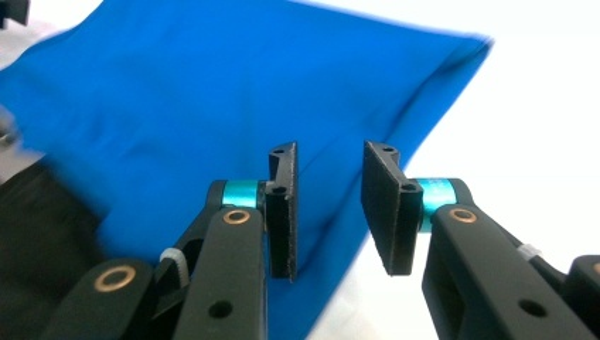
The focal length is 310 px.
The spot at (145,125) is at a depth of 20.2 cm.
From the spot at (145,125) to the spot at (210,257) it is 17.3 cm.
Depth comparison of the spot at (54,199) and the spot at (210,257): the farther is the spot at (54,199).
From the camera's viewpoint, the closer of the spot at (162,221) and the spot at (87,38) is the spot at (162,221).
Of the spot at (98,210) and the spot at (245,24), the lower depth value goes to the spot at (98,210).
